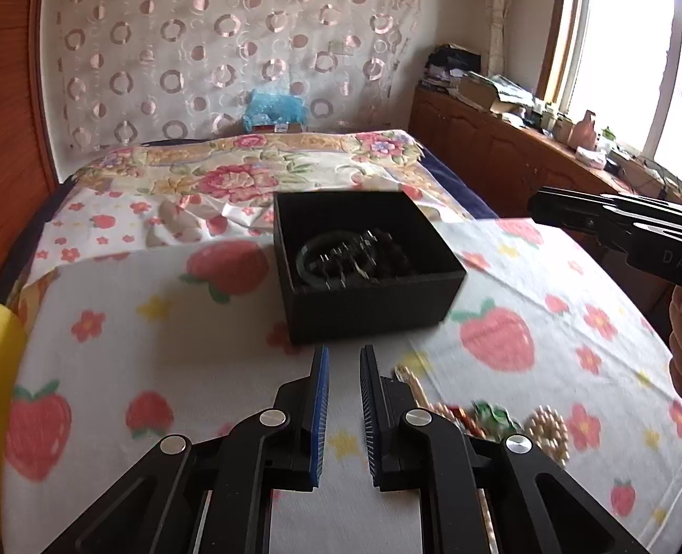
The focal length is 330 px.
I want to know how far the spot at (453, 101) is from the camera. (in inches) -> about 67in
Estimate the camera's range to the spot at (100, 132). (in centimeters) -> about 145cm
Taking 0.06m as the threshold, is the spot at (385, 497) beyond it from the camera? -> yep
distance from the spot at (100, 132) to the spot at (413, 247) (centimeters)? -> about 213cm
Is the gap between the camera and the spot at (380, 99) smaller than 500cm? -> yep
